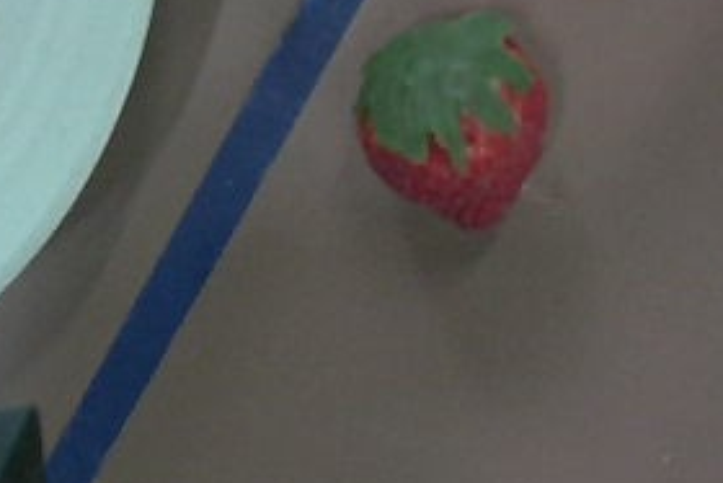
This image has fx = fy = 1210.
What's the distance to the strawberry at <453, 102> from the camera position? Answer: Approx. 18.6cm
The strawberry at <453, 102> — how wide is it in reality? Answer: Approx. 3.1cm
